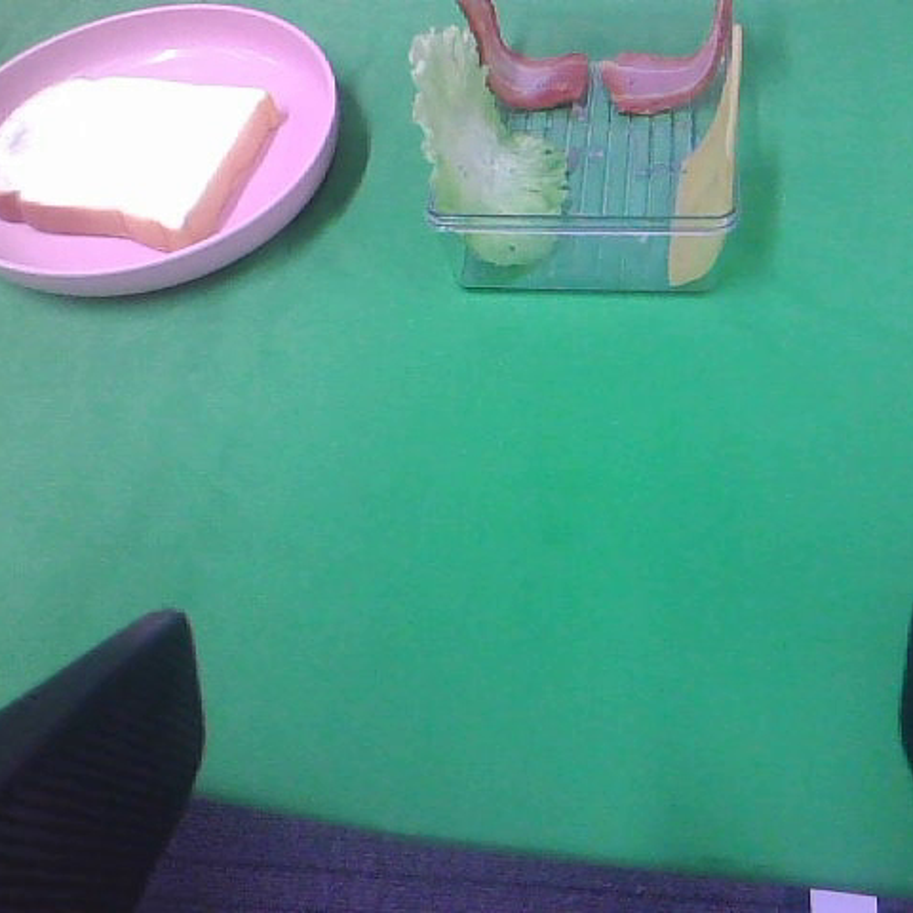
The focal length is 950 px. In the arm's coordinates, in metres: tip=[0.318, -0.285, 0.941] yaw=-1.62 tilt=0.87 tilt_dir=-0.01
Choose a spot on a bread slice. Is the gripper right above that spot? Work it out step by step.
Bread slice: pixel (120, 156)
Where the gripper would land: (556, 836)
Error right in the image ≈ -0.206 m
Error up in the image ≈ 0.307 m
Image right, in the arm's axes = (cos(yaw), sin(yaw)) = (cos(-1.62), sin(-1.62)) = (-0.049, -0.999)
Image up, in the arm's axes = (-sin(yaw), cos(yaw)) = (0.999, -0.049)
Move = error right · image right + error up · image up = -0.206 · (-0.049, -0.999) + 0.307 · (0.999, -0.049) = (0.317, 0.191) m
Target = tip + move = (0.318, -0.285) + (0.317, 0.191) = (0.635, -0.094) m
Distance to move = √(0.317² + 0.191²) = 0.370 m
Lined up (within 0.02 m)? 0.370 ≥ 0.02, so no
